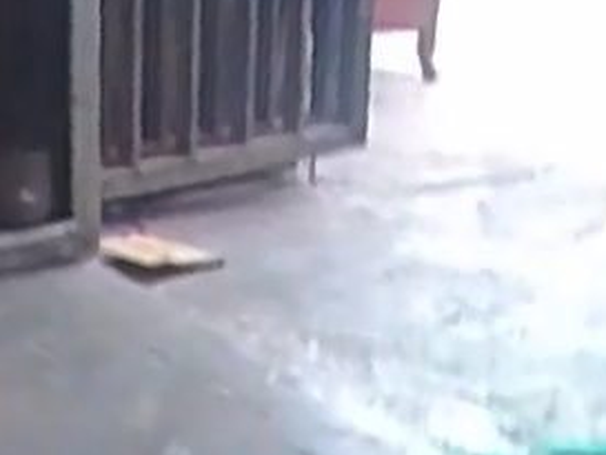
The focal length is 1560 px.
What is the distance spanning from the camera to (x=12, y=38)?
140.5 cm

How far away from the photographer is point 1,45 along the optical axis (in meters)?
1.414

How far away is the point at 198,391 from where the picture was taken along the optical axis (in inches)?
51.19

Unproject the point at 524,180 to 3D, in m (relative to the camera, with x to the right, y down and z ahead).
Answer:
(0.350, -0.074, 2.496)

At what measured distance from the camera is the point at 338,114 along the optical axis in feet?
7.107

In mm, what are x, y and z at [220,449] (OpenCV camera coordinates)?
(-64, 171, 1201)

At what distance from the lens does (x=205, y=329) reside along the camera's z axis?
4.534ft

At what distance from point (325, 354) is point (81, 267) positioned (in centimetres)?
33.7

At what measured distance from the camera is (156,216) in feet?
7.106

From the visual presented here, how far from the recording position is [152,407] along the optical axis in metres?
1.195

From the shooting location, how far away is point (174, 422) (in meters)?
1.174

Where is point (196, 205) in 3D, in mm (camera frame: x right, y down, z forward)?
(-148, -31, 2147)

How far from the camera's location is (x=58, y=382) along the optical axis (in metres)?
1.317
